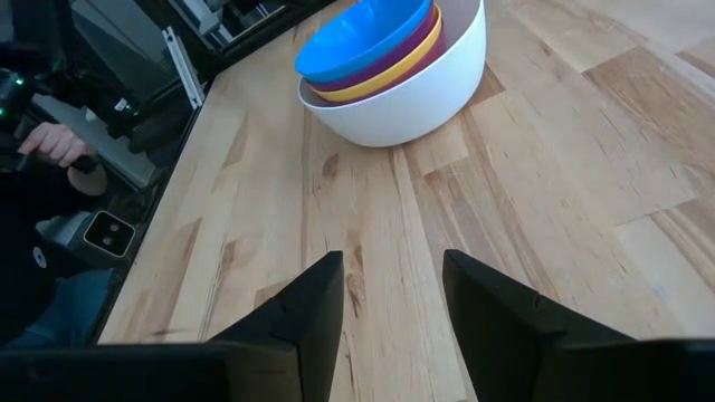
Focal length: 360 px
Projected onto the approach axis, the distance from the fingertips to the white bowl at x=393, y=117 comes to 0.154 meters.
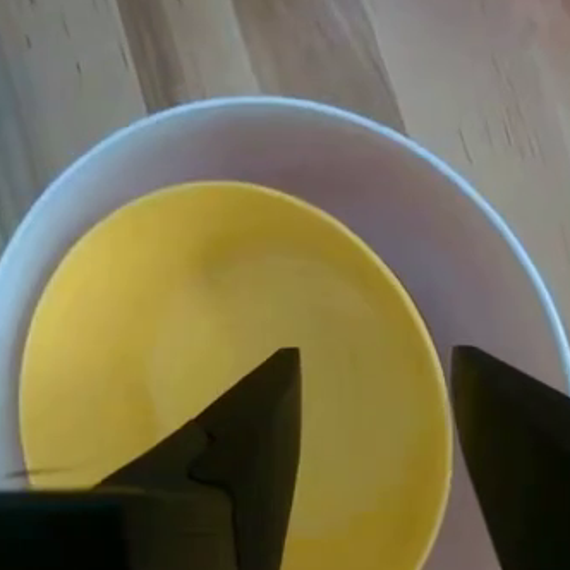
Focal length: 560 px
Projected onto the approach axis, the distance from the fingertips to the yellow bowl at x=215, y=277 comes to 0.057 meters.
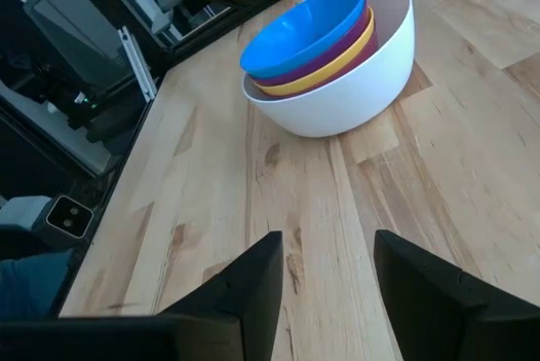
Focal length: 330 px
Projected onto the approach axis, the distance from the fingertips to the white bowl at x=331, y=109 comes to 0.154 meters.
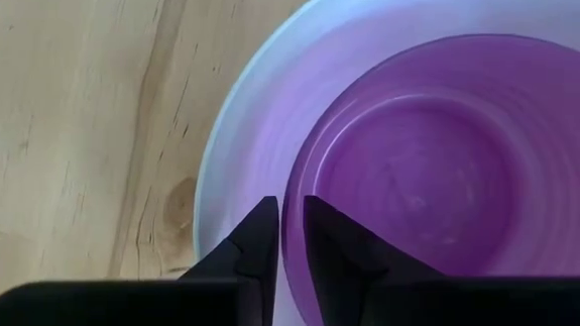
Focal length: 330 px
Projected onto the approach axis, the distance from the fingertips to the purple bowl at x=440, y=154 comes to 0.027 meters.
